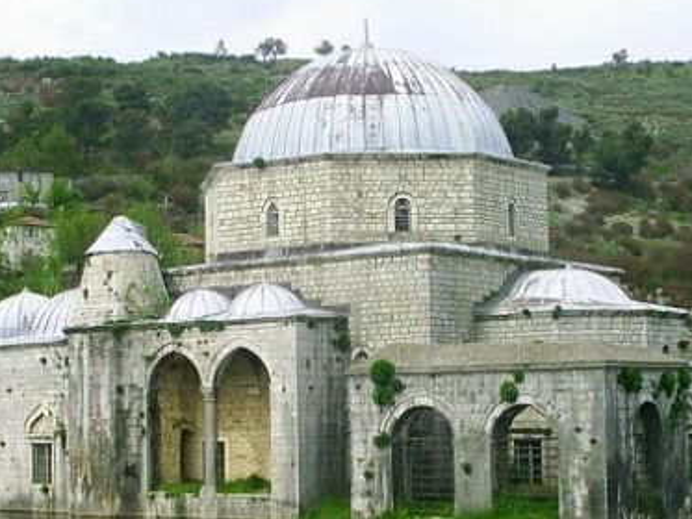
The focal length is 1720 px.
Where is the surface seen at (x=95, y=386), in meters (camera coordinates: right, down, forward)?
(-5.64, 2.86, 38.58)

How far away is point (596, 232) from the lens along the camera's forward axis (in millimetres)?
79327

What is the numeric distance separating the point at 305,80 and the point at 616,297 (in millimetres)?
9741

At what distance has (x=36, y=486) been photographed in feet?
135

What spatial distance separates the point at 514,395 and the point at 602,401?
1.69 m

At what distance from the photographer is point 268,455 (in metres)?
39.9

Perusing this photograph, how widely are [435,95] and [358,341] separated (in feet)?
23.2

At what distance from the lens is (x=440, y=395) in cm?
3270

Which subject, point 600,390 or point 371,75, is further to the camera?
point 371,75

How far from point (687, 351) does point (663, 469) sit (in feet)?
22.4

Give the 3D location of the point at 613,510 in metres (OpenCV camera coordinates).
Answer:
(4.72, 4.44, 30.49)

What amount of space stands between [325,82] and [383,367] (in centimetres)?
1036

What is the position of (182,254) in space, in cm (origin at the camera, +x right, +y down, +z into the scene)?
(-600, -17, 6328)

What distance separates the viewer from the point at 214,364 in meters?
36.8

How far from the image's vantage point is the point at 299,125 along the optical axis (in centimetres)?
4041

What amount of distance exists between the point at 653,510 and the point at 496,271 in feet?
26.9

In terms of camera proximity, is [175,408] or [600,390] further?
[175,408]

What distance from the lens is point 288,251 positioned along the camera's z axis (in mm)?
39387

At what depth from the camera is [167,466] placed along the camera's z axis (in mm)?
40315

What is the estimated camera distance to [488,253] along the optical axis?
38111 mm
